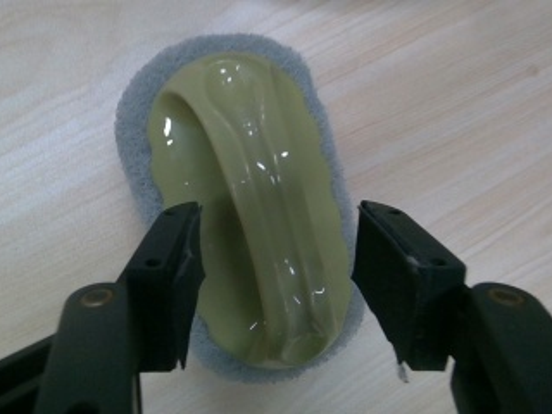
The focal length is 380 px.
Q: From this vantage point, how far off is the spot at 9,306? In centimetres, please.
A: 14.2 centimetres
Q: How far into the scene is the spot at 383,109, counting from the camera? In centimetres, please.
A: 17.7 centimetres
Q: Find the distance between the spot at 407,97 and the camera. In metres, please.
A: 0.180 metres
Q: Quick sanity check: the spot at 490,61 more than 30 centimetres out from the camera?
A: no
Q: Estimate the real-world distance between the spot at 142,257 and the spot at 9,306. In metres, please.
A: 0.110 metres
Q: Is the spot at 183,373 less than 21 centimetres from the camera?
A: yes
